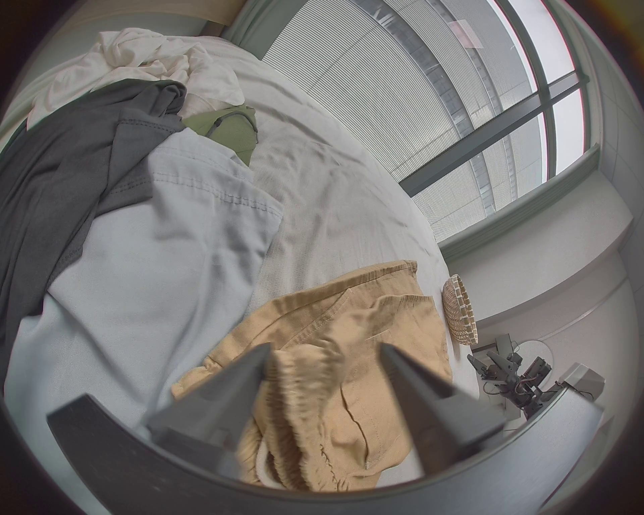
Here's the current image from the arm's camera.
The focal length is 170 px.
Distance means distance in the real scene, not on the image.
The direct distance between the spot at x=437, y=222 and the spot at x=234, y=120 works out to 190.3 cm.
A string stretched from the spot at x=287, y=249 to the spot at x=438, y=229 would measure 191.9 cm.
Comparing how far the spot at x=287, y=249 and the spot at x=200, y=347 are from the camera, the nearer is the spot at x=200, y=347.
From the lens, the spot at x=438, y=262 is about 82.4 cm away.
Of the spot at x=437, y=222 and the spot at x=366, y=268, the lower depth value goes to the spot at x=366, y=268.
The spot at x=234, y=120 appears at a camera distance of 15.9 cm.
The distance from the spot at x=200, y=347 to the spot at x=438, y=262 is 101.4 cm.
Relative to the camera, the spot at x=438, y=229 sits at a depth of 160.0 cm.
